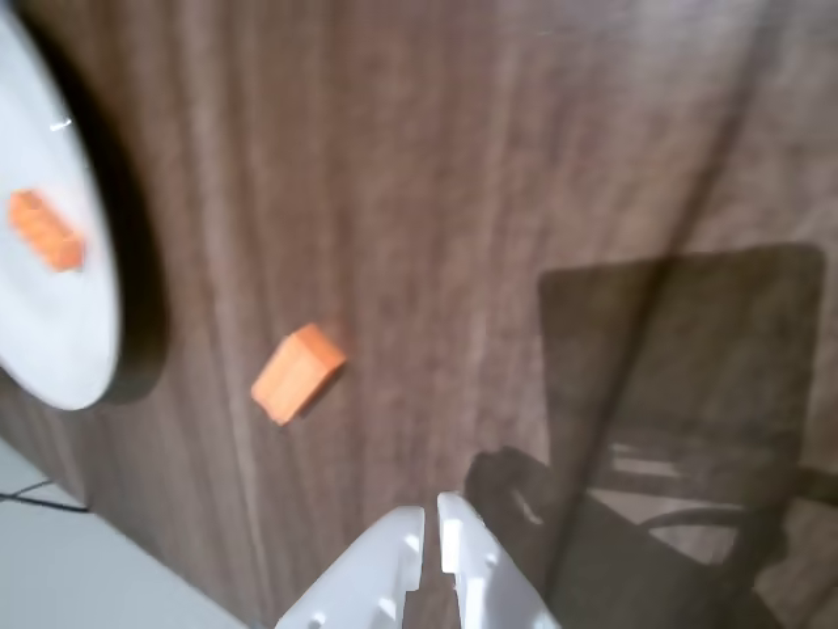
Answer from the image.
Ignore everything else; how wide is the orange lego block seen at (x=304, y=363)?
Answer:
It's about 1.9 cm across.
What's the depth to the white plate?
Answer:
Somewhere near 23.6 cm.
How far away does the orange lego block seen at (x=304, y=363) sit from the point where this was shot?
Answer:
I'd estimate 14.7 cm.
